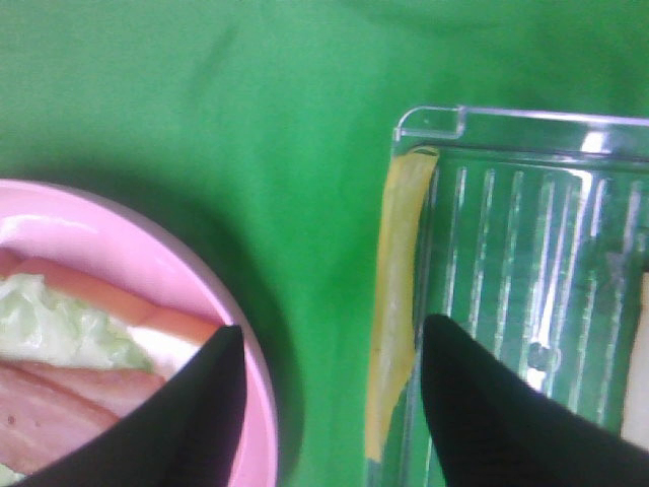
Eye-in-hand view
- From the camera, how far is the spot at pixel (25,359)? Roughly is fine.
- Approx. 0.22 m
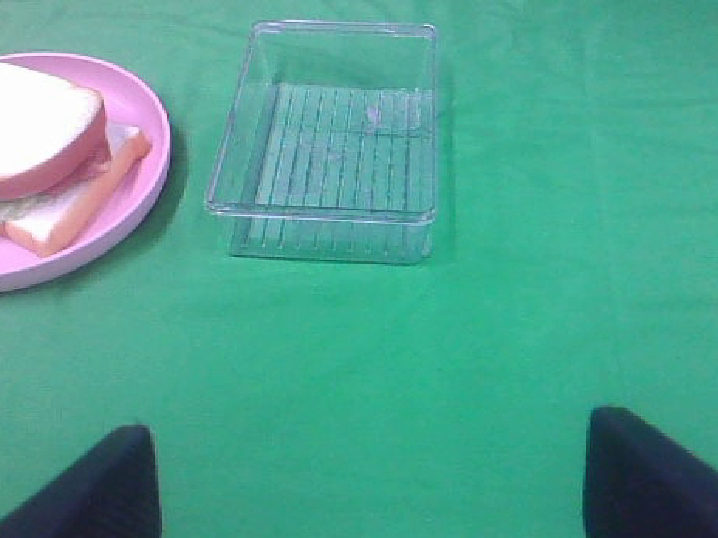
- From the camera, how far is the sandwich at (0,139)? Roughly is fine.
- Approx. 0.46 m
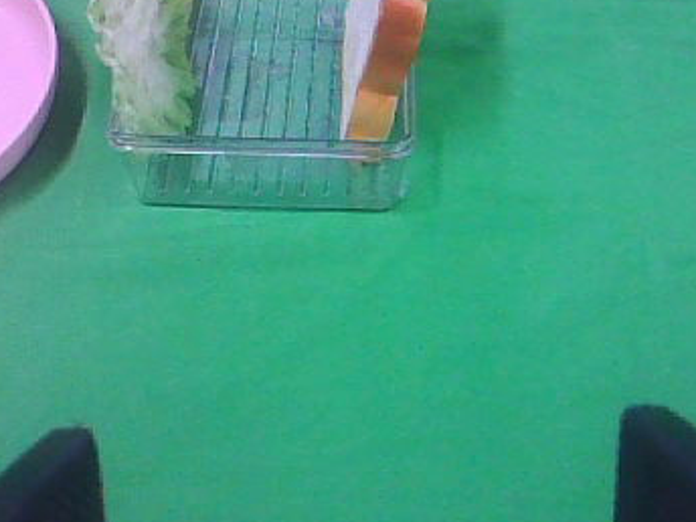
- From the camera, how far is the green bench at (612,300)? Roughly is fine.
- Approx. 0.43 m
